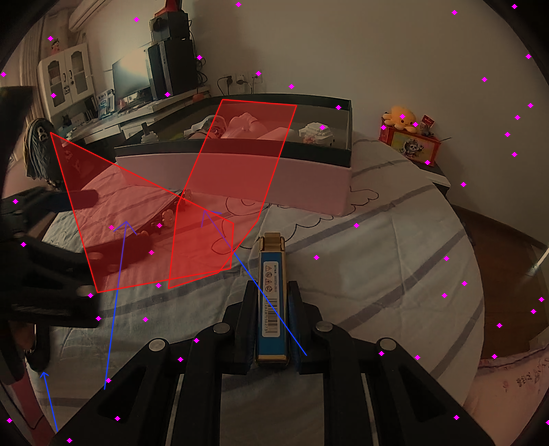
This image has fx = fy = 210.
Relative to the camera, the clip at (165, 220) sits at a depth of 16.5 cm.
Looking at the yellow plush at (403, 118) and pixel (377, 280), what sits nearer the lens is pixel (377, 280).
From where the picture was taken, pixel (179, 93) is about 92.4 cm away.
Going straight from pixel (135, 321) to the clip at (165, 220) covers 8.9 cm.
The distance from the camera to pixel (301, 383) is 8.4 cm.
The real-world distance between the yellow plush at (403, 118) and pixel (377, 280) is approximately 107.3 cm.
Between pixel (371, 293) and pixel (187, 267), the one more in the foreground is pixel (371, 293).
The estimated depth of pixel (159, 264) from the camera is 14.2 cm.
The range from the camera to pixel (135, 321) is 10.9 cm.
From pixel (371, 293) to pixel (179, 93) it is 130.5 cm.
